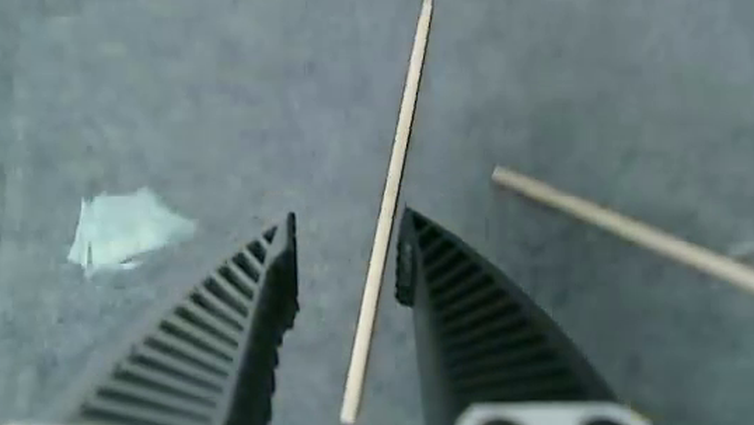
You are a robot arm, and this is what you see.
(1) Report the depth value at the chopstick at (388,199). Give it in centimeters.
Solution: 27.1 centimeters
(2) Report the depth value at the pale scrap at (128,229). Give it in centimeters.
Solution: 28.8 centimeters
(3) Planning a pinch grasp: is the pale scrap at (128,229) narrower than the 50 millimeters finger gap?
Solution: yes
